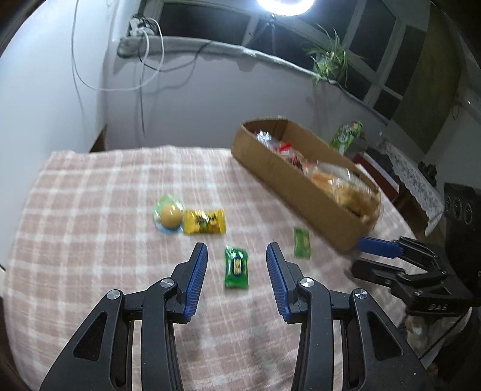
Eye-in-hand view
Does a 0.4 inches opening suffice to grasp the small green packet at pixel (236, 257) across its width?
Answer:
Nope
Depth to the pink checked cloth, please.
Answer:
Approx. 5.8 inches
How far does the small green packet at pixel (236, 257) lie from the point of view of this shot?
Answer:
Approx. 7.2 inches
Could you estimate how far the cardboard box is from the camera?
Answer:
Approx. 8.3 inches
